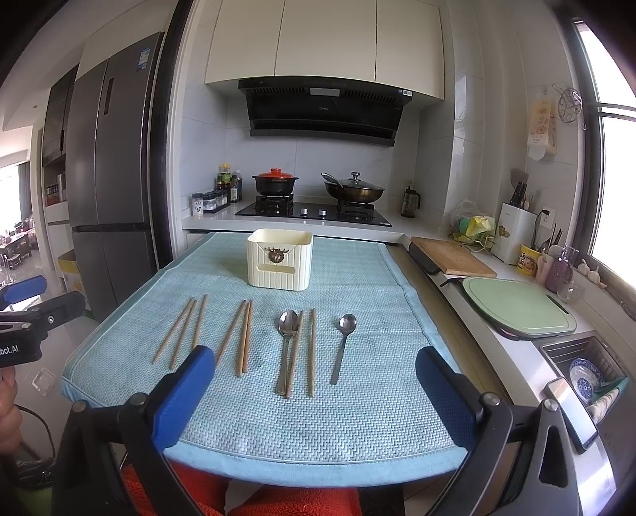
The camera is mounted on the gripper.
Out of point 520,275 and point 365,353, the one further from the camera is point 520,275.
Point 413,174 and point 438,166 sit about 36 centimetres from each other.
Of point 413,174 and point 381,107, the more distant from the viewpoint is point 413,174.
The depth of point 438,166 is 108 centimetres.
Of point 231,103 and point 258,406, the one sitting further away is point 231,103.
